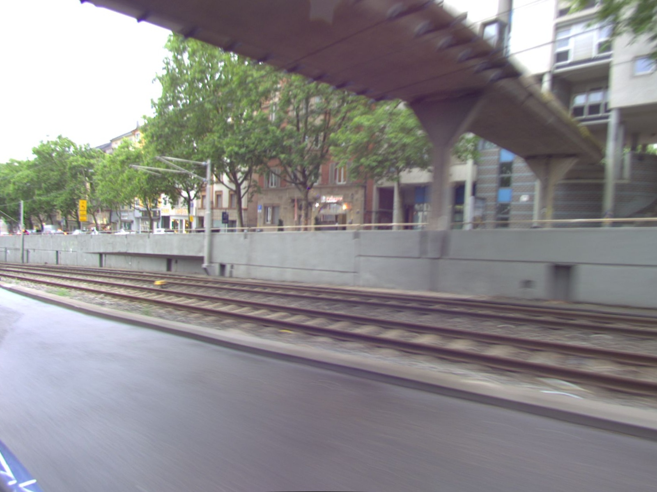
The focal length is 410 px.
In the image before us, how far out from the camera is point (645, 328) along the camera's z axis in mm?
8002

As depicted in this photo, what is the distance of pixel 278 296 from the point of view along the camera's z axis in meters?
14.5

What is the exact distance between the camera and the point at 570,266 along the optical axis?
35.6ft

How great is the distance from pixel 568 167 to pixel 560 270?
12527mm

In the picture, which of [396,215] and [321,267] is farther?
[396,215]

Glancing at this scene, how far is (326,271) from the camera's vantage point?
15699mm

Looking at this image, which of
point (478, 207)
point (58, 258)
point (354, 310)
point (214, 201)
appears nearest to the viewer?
point (354, 310)

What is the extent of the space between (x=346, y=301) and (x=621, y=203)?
2130cm

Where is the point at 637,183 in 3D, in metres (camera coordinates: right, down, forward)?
(18.39, -3.62, 24.86)

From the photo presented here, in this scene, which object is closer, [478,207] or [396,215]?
[478,207]

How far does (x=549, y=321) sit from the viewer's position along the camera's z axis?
7857 mm

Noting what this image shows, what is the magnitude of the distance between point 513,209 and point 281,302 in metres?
21.3

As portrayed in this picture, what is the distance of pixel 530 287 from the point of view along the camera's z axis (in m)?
11.3

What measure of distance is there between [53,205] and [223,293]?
72.3 metres

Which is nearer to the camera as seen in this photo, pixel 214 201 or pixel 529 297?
pixel 529 297

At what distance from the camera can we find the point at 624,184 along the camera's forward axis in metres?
24.9

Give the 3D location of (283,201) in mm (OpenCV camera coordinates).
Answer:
(-4772, -4593, 42986)

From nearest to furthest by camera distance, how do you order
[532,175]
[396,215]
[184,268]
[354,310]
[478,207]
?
[354,310] → [478,207] → [184,268] → [532,175] → [396,215]

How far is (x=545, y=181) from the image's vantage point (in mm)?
21645

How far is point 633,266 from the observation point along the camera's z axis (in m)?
9.83

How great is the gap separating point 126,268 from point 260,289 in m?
17.6

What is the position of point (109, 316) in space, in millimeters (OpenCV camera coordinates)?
(-4846, 1520, 8941)

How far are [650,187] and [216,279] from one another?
25835mm
